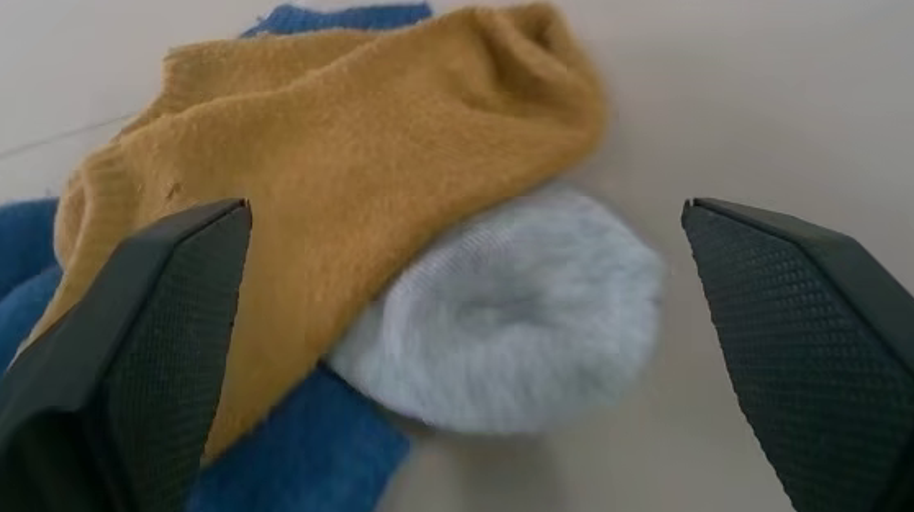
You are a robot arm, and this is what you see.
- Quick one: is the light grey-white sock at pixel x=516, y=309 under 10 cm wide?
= yes
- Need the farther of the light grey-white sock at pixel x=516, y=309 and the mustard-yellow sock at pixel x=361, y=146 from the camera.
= mustard-yellow sock
